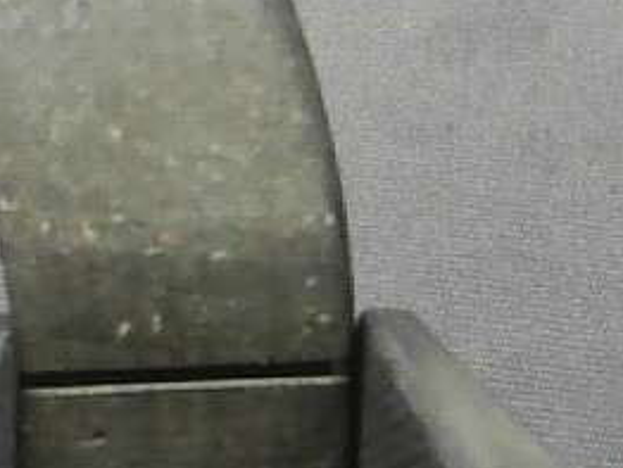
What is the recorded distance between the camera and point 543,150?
1.278ft

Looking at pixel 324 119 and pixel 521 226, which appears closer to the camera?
pixel 324 119

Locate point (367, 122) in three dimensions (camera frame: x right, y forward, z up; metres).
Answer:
(0.019, 0.392, 0.037)

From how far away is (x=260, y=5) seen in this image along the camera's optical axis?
10.5 cm

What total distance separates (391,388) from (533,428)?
0.236 meters

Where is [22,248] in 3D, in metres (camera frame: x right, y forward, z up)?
(-0.026, 0.104, -0.001)

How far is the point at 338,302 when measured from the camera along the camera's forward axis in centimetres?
11.3

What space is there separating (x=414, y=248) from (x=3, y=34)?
273 mm

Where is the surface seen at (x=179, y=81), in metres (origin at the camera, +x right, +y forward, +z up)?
(-0.012, 0.104, 0.014)

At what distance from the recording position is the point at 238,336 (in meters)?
0.112

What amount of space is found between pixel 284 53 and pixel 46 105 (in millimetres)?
22

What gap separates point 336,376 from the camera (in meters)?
0.116

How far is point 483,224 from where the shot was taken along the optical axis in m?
0.372

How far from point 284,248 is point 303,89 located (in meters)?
0.015

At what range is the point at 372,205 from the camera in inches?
14.69

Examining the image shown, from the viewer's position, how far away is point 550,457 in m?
0.097

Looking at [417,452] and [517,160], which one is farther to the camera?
[517,160]

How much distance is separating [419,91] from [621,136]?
66 millimetres

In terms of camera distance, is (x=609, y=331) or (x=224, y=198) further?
(x=609, y=331)

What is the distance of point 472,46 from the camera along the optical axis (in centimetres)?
41.3
